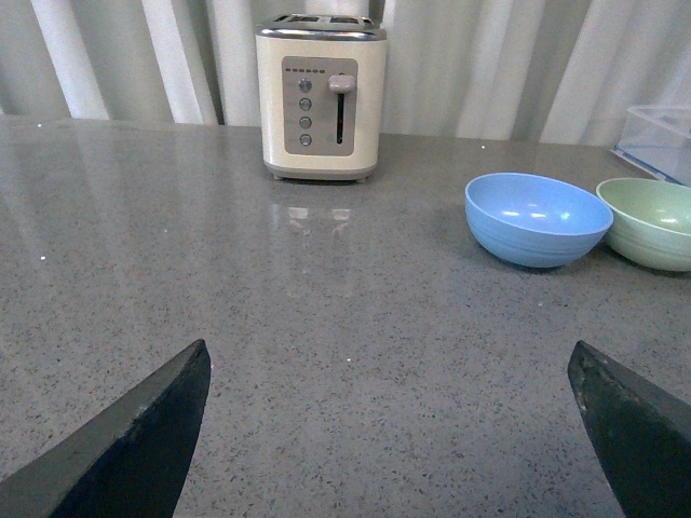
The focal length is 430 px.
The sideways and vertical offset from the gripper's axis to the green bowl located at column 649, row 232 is 26.1 centimetres to the right and 9.4 centimetres down.
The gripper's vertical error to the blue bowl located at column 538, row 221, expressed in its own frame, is 11.6 centimetres down.
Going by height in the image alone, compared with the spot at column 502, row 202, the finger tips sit lower.
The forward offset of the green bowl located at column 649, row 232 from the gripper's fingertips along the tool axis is 26.4 centimetres.
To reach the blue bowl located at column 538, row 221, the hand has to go right.
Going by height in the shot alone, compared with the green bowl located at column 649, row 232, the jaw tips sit lower.
